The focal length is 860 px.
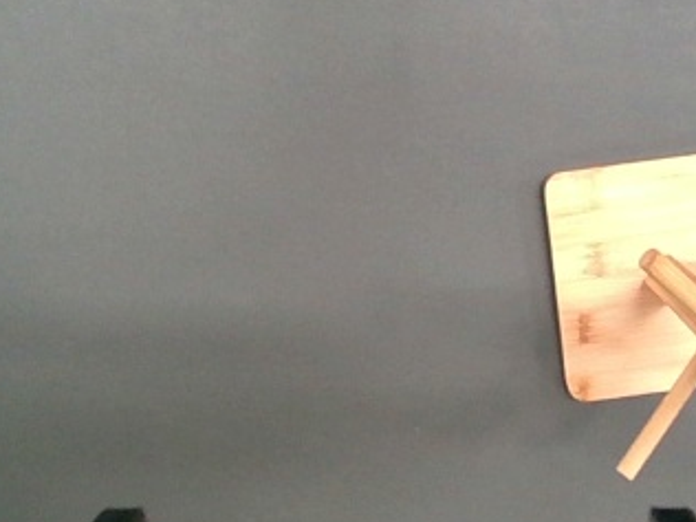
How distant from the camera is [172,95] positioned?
1.902 ft

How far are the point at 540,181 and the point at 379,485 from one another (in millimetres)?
245

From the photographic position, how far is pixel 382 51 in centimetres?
55.8

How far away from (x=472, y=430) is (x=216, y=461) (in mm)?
184

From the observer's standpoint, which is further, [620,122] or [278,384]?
[278,384]

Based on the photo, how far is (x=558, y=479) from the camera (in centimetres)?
60.1

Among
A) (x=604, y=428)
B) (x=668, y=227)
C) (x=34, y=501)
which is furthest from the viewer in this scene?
(x=34, y=501)

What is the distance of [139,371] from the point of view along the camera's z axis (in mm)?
620

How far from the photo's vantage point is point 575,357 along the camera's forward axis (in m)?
0.577

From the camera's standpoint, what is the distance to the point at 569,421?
1.943 feet

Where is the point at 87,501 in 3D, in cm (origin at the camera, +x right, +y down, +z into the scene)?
(-18.7, 17.4, 64.4)

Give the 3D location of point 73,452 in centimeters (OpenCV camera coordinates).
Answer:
(-19.5, 13.7, 63.8)

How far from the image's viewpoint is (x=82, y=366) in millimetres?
624

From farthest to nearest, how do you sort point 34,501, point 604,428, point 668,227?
point 34,501 → point 604,428 → point 668,227

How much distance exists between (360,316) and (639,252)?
195mm

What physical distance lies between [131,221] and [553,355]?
1.001ft

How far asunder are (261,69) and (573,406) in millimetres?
315

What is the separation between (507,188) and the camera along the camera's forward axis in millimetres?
566

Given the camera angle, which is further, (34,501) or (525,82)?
(34,501)

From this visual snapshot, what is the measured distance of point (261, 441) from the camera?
621 millimetres

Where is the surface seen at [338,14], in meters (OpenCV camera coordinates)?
(-0.006, -0.161, 0.557)

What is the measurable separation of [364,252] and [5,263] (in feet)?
0.818

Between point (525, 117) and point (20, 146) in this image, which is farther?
point (20, 146)
